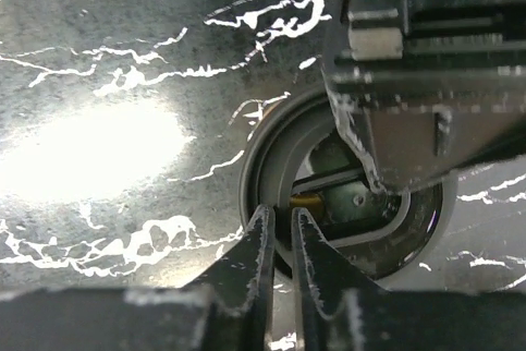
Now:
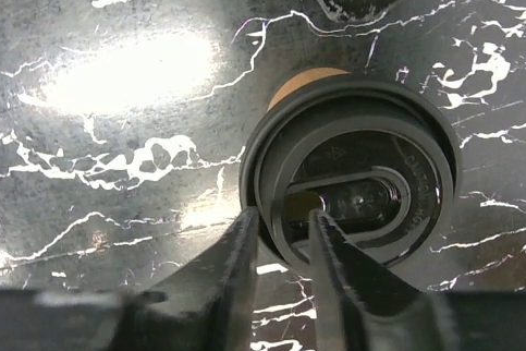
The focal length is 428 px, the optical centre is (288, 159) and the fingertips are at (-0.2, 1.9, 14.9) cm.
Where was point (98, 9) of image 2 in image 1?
[100, 97]
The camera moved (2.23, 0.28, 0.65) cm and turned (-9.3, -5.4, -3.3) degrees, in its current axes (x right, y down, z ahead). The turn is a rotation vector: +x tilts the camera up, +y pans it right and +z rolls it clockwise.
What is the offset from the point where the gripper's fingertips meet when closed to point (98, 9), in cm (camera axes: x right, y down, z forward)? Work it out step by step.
Same point in image 1: (100, 97)
Lens distortion: small
With the camera's turn undone = (100, 97) rotated by (9.3, 5.4, 3.3) degrees = (146, 18)
Disparity in x = 146 - 98 = 48 px
Pixels from centre = 146 - 288 = -142 px
Depth = (focal length × move right - pixels from centre × move ahead) / disparity = (428 × 2.23 - (-142) × 0.65) / 48 = (954.44 - (-92.3)) / 48 = 1046.74 / 48 = 21.8 cm
Right of the camera = (x - centre x) × depth / focal length = (98 - 288) × 21.8 / 428 = -9.7 cm
Down from the camera = (y - centre y) × depth / focal length = (9 - 159) × 21.8 / 428 = -7.6 cm
Offset = (right, down, depth) - fingertips = (-9.7, -7.6, 21.8) - (-0.2, 1.9, 14.9) = (-9.5, -9.5, 6.9) cm
Would closing now pinch that exact spot? no
